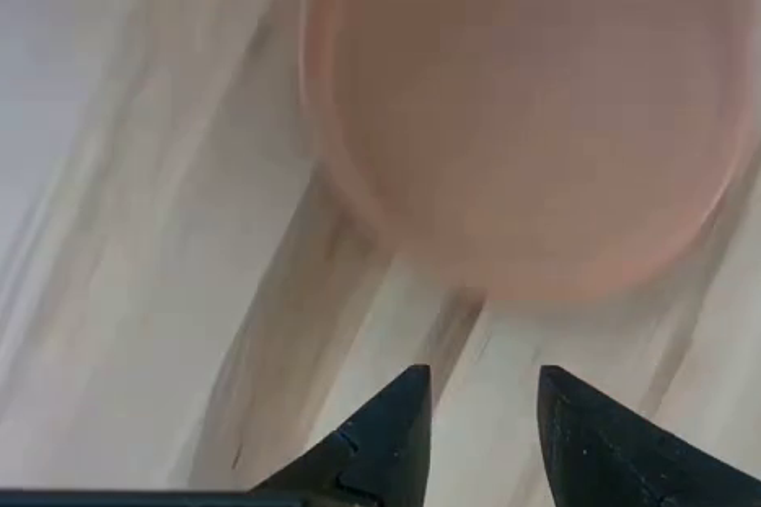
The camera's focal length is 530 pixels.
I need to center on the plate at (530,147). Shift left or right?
right
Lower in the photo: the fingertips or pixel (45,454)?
pixel (45,454)
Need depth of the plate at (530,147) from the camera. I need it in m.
0.229 meters
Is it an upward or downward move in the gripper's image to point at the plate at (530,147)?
up
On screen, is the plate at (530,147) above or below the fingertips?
above
